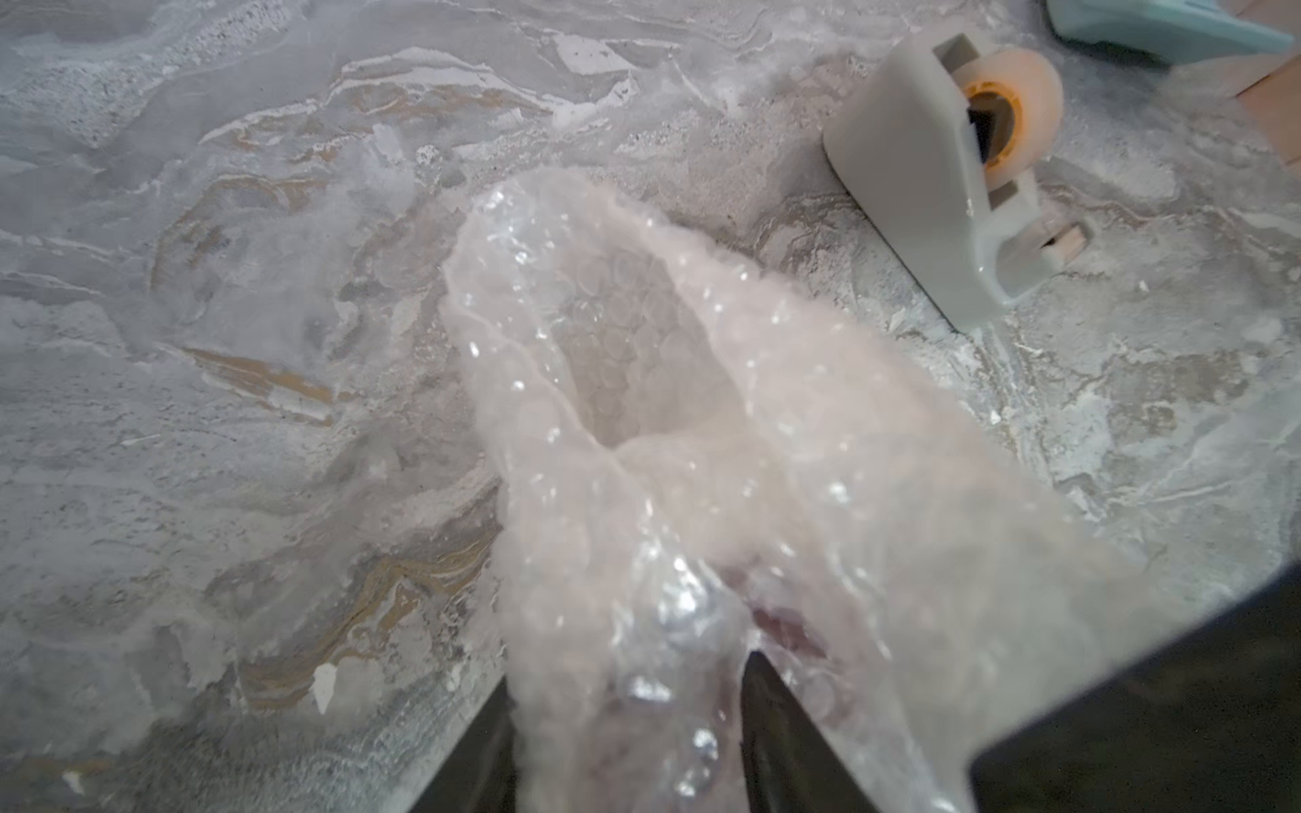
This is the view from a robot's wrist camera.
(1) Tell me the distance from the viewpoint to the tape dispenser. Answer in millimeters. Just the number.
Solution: 192
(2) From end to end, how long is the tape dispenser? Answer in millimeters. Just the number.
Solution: 107
